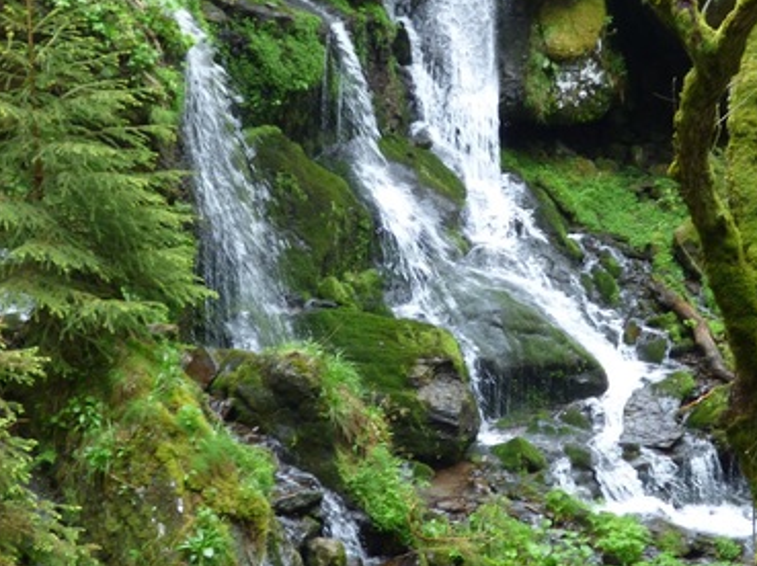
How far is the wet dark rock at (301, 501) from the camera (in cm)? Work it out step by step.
Edge pixels: (274, 511), (322, 495)
Actual size: about 38.8 cm
Size in pixels = sqrt((322 - 274)^2 + (511 - 495)^2) = 51 px
Focal length: about 890 px
Depth = focal length * actual size / size in pixels = 890 * 38.8 / 51 = 677.1 cm
